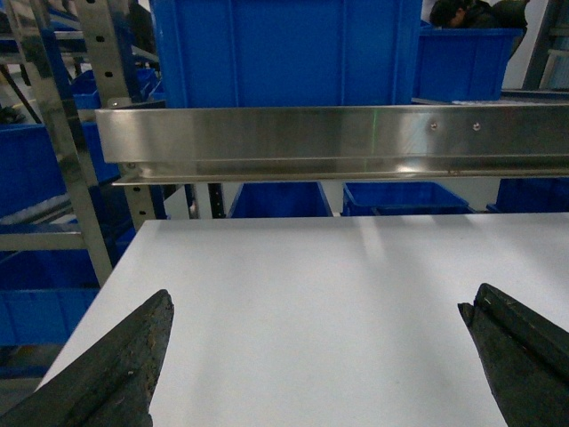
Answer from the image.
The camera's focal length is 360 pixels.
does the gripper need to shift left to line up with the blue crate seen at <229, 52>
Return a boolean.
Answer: true
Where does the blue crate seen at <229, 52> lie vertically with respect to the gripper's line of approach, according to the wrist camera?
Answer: About 27 millimetres up.
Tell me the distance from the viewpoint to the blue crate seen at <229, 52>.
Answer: It's about 438 millimetres away.
